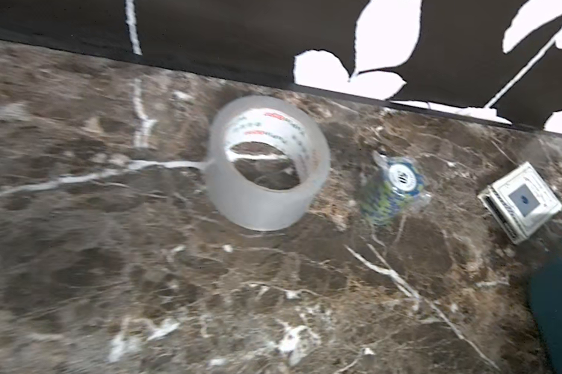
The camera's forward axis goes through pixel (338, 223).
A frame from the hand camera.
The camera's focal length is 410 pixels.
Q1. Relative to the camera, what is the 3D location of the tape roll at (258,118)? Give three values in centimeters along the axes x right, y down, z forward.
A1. (-6.2, -8.0, 35.0)

